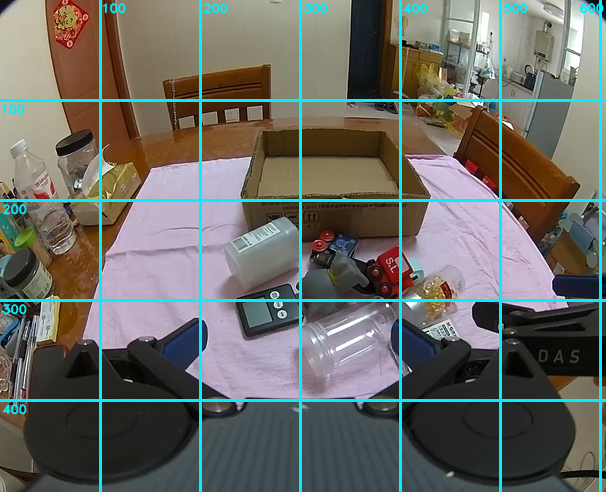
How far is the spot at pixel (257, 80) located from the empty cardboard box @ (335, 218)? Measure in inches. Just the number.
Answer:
30.5
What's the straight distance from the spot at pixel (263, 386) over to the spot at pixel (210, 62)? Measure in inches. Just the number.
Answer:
87.5
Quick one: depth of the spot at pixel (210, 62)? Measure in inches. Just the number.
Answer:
66.3
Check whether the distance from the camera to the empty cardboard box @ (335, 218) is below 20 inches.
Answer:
yes
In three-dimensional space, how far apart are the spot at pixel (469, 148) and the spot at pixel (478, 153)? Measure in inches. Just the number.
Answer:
1.5
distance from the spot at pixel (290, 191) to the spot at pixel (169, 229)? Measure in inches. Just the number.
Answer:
8.2
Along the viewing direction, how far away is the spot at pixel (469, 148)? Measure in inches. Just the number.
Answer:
25.5
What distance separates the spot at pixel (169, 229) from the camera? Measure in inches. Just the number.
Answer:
16.5
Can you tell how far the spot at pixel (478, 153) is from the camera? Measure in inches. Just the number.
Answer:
24.4
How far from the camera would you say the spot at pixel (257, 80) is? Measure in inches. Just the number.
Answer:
33.7
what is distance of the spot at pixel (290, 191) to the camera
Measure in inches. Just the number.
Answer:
18.1
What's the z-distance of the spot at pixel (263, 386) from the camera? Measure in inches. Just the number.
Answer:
10.1
